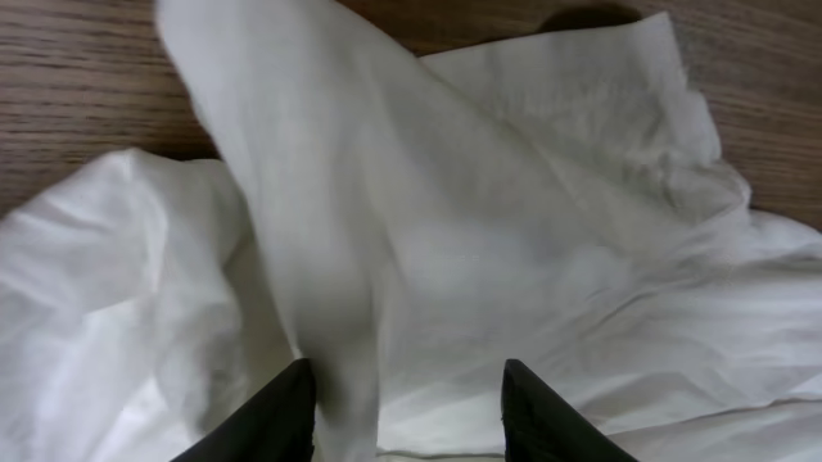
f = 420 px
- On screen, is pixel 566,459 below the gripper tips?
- Yes.
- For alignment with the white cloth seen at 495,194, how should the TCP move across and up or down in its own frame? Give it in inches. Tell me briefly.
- You'd go 1.0 inches to the right and 1.0 inches up.
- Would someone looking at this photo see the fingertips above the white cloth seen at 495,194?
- No.
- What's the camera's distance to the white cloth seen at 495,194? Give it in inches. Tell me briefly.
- I'd estimate 5.0 inches.
